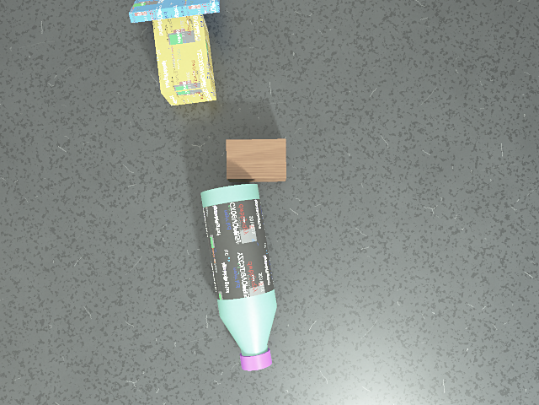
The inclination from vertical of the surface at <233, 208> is 83 degrees.
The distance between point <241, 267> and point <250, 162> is 10.3 cm.
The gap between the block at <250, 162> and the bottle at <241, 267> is 0.5 cm.
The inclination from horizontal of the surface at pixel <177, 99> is 90 degrees.
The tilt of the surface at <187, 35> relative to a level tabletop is 0 degrees.
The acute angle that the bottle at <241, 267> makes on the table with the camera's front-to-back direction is 10 degrees.
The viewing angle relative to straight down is 3 degrees.
